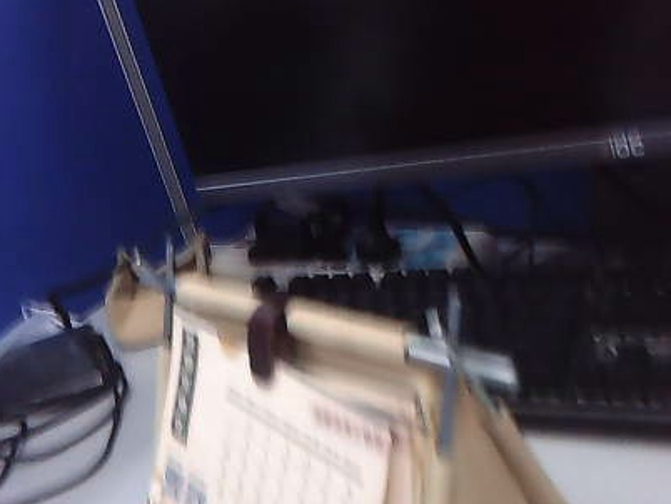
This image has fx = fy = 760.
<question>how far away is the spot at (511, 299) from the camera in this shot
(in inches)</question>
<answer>19.5</answer>
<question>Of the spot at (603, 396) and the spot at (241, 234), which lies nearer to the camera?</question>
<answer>spot at (603, 396)</answer>
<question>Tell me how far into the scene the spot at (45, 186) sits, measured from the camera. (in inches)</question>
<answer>28.3</answer>
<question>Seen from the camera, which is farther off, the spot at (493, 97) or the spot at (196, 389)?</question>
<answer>spot at (493, 97)</answer>
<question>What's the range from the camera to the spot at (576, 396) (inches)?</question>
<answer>16.3</answer>
